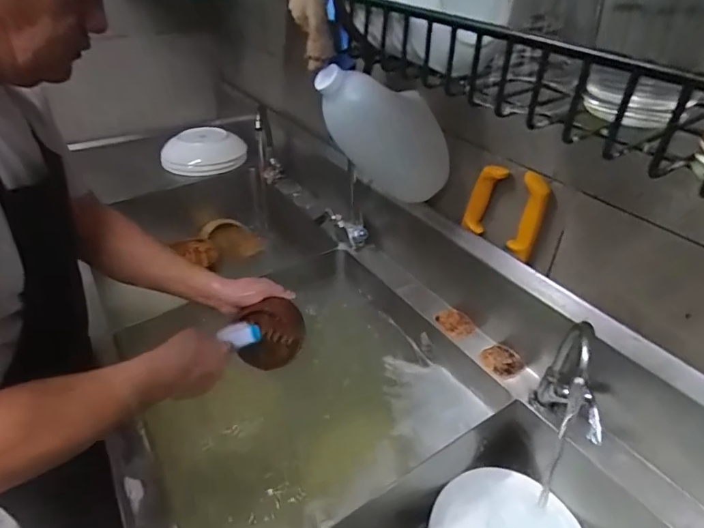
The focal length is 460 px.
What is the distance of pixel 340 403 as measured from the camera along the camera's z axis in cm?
82.2

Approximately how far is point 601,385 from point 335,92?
1.921ft

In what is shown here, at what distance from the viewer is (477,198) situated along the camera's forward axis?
0.76 m

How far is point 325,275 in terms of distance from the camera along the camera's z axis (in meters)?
1.07

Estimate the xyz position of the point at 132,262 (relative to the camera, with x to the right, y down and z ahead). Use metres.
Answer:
(-0.406, -0.002, 0.842)

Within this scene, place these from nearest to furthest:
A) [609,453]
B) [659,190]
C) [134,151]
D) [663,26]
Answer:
[663,26] → [659,190] → [609,453] → [134,151]

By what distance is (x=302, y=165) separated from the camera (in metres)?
1.37

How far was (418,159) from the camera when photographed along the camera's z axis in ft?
2.96

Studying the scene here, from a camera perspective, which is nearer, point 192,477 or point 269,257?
point 192,477

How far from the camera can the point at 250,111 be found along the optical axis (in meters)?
1.75

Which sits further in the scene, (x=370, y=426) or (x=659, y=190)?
(x=370, y=426)

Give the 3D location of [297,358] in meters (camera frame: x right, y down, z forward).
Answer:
(-0.110, 0.189, 0.913)

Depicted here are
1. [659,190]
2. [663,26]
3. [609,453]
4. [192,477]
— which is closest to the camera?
[663,26]

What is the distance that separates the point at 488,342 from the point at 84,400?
62.2 centimetres

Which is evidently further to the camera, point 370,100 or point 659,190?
point 370,100

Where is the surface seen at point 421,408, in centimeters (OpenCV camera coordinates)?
(12.3, 25.5, 80.2)

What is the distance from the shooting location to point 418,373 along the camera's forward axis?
0.88m

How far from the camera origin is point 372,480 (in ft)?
2.29

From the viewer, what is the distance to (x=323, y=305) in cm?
107.6

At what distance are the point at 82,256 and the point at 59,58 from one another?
0.40 meters

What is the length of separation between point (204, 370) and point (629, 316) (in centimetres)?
59.4

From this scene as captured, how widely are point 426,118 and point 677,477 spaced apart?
25.58 inches
